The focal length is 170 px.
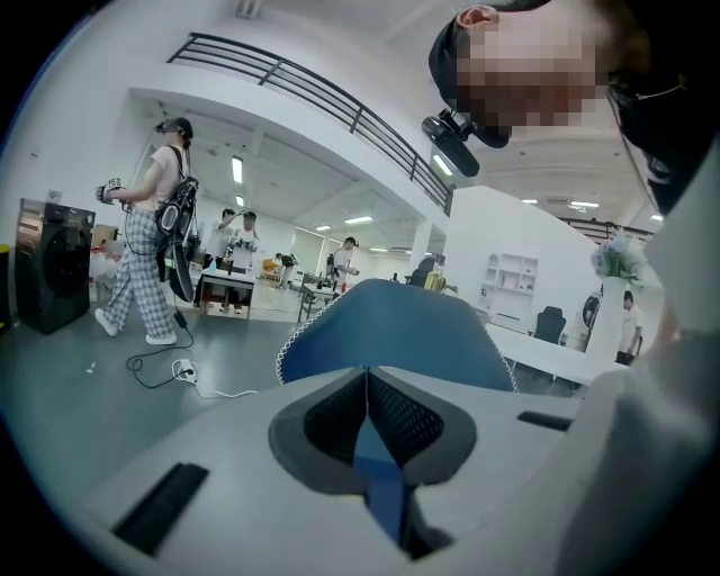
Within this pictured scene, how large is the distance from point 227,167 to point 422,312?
4.864 m

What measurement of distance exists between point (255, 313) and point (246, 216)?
5.262ft

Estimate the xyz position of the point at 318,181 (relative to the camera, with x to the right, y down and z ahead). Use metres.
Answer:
(-0.939, -2.177, 3.220)

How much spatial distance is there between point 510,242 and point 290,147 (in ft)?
14.116

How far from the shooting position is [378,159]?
2.302 m

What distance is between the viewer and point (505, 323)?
94.00 inches

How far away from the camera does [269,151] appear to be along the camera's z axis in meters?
2.260

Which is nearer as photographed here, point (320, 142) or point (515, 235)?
point (320, 142)

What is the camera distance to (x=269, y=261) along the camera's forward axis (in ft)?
18.412

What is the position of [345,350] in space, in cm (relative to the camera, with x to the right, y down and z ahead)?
(-2.9, 11.3, 27.4)

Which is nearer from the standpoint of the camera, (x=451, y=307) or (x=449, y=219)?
(x=451, y=307)

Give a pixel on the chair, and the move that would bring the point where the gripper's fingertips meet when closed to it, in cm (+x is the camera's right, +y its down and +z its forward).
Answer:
(387, 336), offset (3.5, 3.9, 17.6)

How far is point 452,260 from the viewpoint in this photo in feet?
11.637

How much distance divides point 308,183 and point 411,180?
2.204m

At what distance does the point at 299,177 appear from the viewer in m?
3.126

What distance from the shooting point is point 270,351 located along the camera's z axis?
131.2 cm

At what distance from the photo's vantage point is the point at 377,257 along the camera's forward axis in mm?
7152

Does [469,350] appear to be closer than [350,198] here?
Yes
